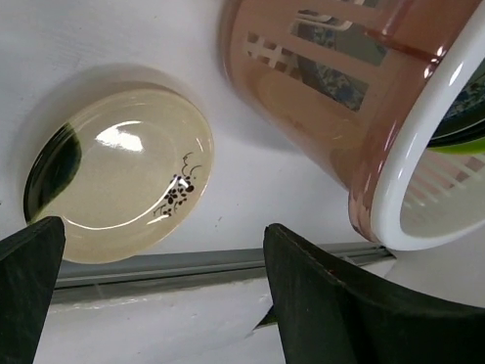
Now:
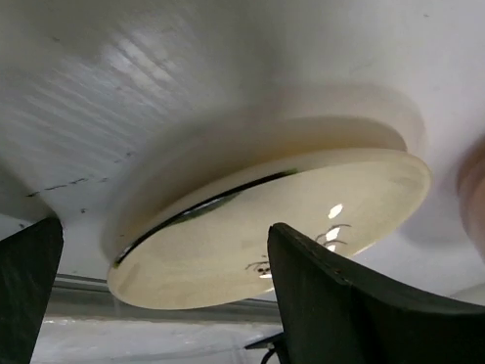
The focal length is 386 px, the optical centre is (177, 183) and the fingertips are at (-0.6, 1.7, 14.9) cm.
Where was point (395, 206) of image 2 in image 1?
[195, 125]
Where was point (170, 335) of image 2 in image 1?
[165, 308]
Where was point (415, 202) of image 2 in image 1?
[201, 121]
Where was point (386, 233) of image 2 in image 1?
[214, 147]
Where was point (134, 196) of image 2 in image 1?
[21, 182]
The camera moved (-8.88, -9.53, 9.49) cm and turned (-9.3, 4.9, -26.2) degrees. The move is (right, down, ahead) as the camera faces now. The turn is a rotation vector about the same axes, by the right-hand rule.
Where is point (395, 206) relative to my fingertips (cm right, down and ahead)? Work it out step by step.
In image 1: (195, 125)
Lens distortion: small
Without the rotation = (195, 125) rotated by (9.3, -4.9, 26.2) degrees = (202, 68)
Shift in x = 202 - 395 = -193 px
Pixels from centre = 202 - 177 = 25 px
Depth = (focal length · move right - pixels from centre · move ahead) / shift = (386 · (-8.88) - 25 · 9.49) / (-193) = (-3427.68 - 237.25) / (-193) = -3664.93 / (-193) = 19.0 cm
Right of the camera ≈ 10.9 cm
Down from the camera ≈ 1.2 cm
From the fingertips = (right, down, depth) - fingertips = (10.9, 1.2, 19.0) - (-0.6, 1.7, 14.9) = (11.5, -0.5, 4.1) cm
Between the fingers? no
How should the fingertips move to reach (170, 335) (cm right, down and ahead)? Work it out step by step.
In image 1: (165, 308)
Lens distortion: small
Without the rotation = (165, 308) rotated by (9.3, -4.9, 26.2) degrees = (95, 220)
Shift in y = 220 - 335 = -115 px
Pixels from centre = 220 - 183 = 37 px
Depth = (focal length · move down - pixels from centre · move ahead) / shift = (386 · (-9.53) - 37 · 9.49) / (-115) = (-3678.58 - 351.13) / (-115) = -4029.71 / (-115) = 35.0 cm
Right of the camera = (x - centre x) · depth / focal length = (170 - 177) · 35.0 / 386 = -0.6 cm
Down from the camera = (y - centre y) · depth / focal length = (335 - 183) · 35.0 / 386 = 13.8 cm
From the fingertips = (right, down, depth) - fingertips = (-0.6, 13.8, 35.0) - (-0.6, 1.7, 14.9) = (0.0, 12.1, 20.1) cm
Between the fingers? no
